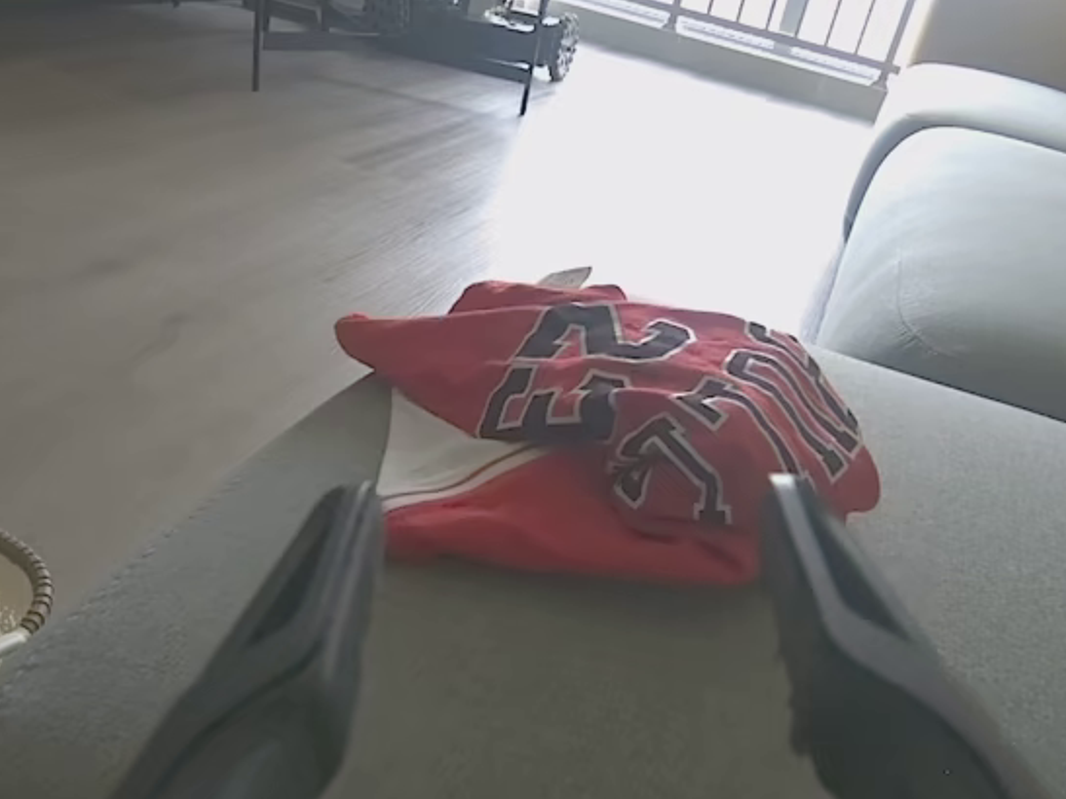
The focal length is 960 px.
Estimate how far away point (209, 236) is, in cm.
139.2
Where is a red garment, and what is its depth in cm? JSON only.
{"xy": [636, 408], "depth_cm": 32.8}
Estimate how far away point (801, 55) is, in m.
3.185
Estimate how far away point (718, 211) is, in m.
1.905
